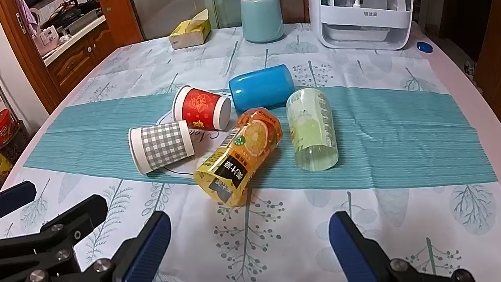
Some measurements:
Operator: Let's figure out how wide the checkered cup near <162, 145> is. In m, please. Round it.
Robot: 0.06 meters
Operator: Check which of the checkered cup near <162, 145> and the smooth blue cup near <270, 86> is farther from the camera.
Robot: the smooth blue cup
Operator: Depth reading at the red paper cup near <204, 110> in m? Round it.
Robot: 0.37 meters
